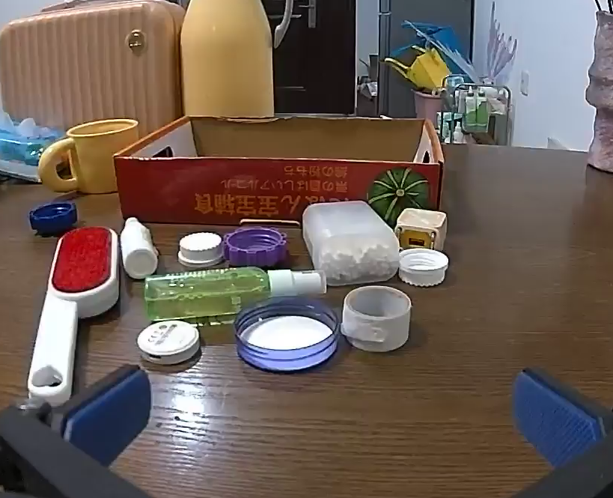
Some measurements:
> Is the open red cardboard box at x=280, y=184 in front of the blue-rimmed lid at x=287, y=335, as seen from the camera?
No.
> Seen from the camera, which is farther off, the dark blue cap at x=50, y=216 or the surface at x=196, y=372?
The dark blue cap at x=50, y=216.
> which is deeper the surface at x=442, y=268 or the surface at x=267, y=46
The surface at x=267, y=46.
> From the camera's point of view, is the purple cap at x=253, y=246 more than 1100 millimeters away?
No.
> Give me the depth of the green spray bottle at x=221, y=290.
383 millimeters.
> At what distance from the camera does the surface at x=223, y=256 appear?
483 millimeters.
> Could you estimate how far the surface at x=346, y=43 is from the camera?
4600 millimeters.
